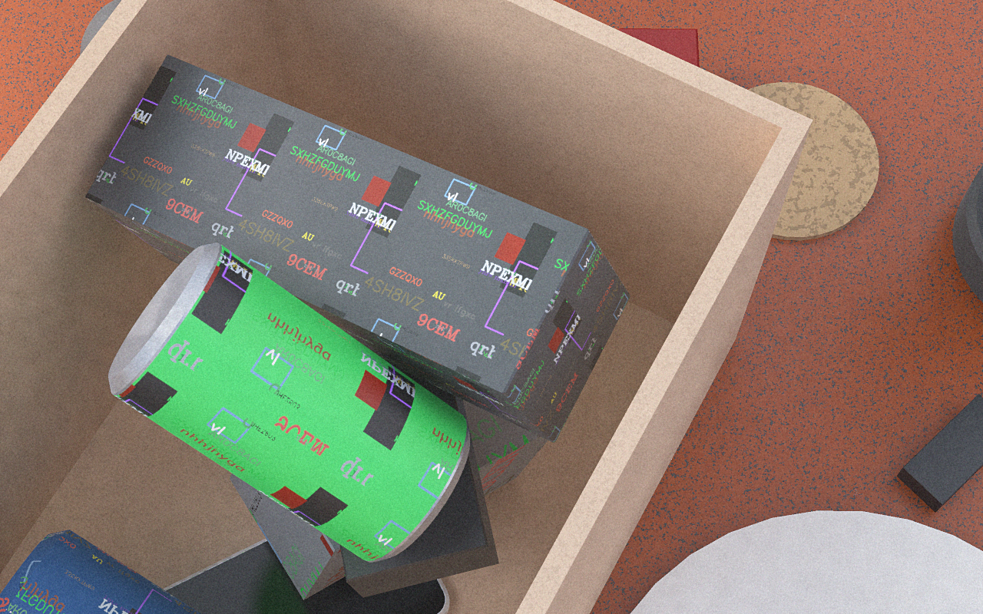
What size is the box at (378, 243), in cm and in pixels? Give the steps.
Physical span ~ 21.0 cm
Opposite edges: (127, 124), (601, 350)
Span in the image = sqrt((601 - 127)**2 + (350 - 124)**2) = 525 px
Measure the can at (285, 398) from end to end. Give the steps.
Physical span ~ 13.0 cm
Opposite edges: (147, 306), (444, 504)
Span in the image = sqrt((444 - 147)**2 + (504 - 306)**2) = 357 px
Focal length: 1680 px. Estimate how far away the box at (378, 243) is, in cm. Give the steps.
Depth = focal length * physical span / span in the image = 1680 * 21.0 / 525 = 67.2 cm
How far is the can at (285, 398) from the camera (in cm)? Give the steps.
Depth = focal length * physical span / span in the image = 1680 * 13.0 / 357 = 61.2 cm
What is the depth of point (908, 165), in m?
0.878
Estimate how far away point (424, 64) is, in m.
0.739
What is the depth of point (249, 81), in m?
0.789
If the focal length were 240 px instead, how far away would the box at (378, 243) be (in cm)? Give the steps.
Depth = focal length * physical span / span in the image = 240 * 21.0 / 525 = 9.6 cm
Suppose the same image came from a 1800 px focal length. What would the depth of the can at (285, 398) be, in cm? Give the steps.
Depth = focal length * physical span / span in the image = 1800 * 13.0 / 357 = 65.5 cm
